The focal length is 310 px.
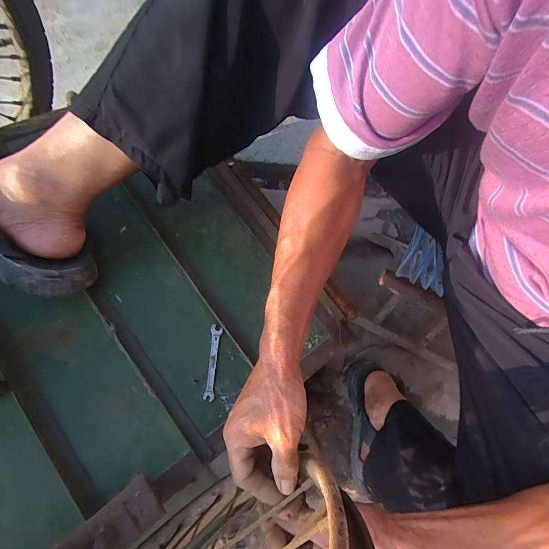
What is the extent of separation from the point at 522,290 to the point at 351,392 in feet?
1.525

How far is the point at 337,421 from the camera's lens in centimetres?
70.8

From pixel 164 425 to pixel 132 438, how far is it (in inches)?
1.62

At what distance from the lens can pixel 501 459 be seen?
338 millimetres

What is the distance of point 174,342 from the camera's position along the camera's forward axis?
0.425m

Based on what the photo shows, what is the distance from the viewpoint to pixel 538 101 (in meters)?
0.197

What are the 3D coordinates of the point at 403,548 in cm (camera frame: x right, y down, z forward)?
(11.5, 24.6, 27.1)

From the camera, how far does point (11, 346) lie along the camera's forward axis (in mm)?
378

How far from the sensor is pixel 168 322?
434mm

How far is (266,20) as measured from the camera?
0.980 feet

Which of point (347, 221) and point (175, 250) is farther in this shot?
point (175, 250)

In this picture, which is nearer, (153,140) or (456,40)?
(456,40)

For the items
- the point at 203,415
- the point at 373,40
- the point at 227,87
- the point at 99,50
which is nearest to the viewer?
the point at 373,40

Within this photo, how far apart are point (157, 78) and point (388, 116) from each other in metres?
0.215

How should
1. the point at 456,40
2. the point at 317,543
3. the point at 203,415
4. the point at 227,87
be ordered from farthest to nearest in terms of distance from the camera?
the point at 203,415, the point at 227,87, the point at 317,543, the point at 456,40

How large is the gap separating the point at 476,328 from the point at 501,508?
0.187 meters

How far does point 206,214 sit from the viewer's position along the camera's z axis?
0.520 meters

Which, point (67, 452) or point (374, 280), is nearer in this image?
point (67, 452)

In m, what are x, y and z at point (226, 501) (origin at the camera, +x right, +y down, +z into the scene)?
(-0.070, 0.328, 0.430)

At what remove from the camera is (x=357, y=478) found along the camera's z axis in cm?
65.4

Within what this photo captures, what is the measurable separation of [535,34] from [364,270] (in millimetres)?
656

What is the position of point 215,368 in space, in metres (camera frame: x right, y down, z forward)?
(-0.083, 0.132, 0.424)

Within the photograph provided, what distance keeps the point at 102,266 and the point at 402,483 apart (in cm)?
57.5
